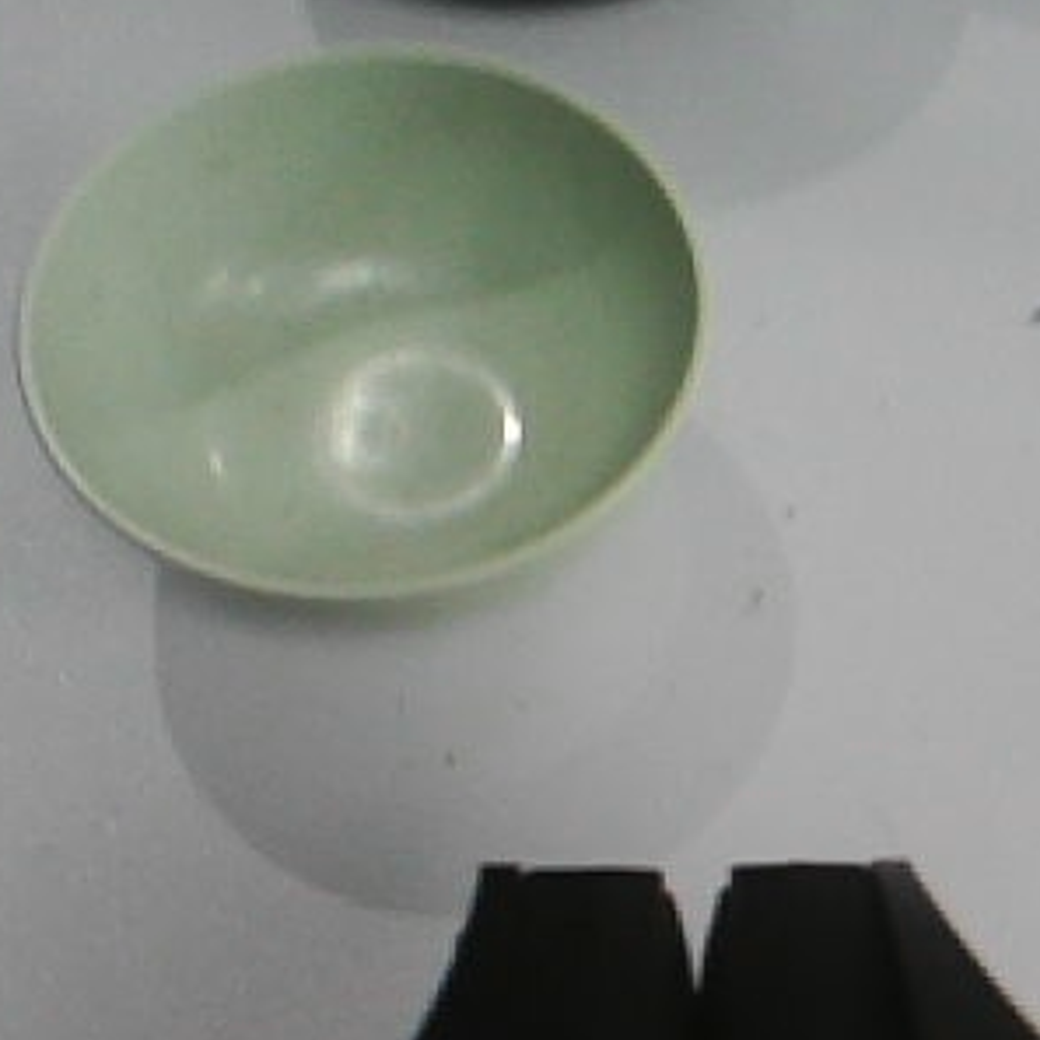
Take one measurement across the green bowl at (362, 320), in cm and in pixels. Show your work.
True size: about 13.6 cm
Edge pixels: (22, 325), (702, 325)
Size in the image = 702 - 22 = 680 px
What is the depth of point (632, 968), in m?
0.102
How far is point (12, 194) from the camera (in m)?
0.421
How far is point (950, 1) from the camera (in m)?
0.464
